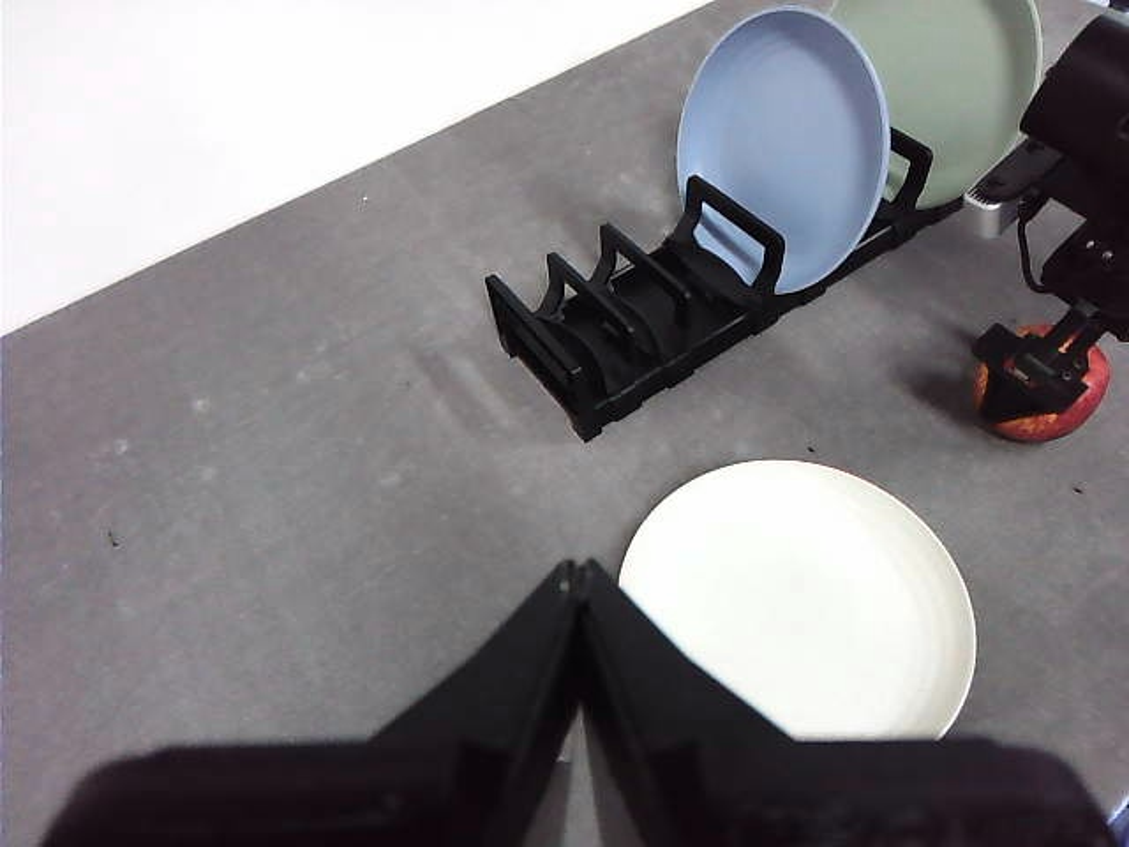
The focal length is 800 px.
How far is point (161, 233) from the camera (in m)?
0.754
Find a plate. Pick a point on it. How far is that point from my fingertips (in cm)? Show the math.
Where the fingertips would meet: at (577, 587), depth ≈ 13.3 cm
Plate: at (805, 590), depth ≈ 49.3 cm
Ahead = object depth − fingertip depth = 49.3 − 13.3 = 36.0 cm
Right of the fingertips ≈ 14.0 cm
Down from the fingertips ≈ 7.5 cm
Total distance = √(ahead² + right² + down²) = √(36.0² + 14.0² + 7.5²) = 39.3 cm
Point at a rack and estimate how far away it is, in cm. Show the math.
Position in the image: (609, 348)
Edges: (685, 199), (766, 329)
Span in pixels = √((766 − 685)² + (329 − 199)²) = 153 px
Real span ≈ 12.7 cm
Distance from the camera = focal length × real span ÷ span in pixels = 800 × 12.7 ÷ 153 = 66.4 cm
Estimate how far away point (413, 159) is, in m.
0.825
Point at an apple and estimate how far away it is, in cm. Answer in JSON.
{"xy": [1036, 427], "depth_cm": 51.1}
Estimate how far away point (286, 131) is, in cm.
76.0
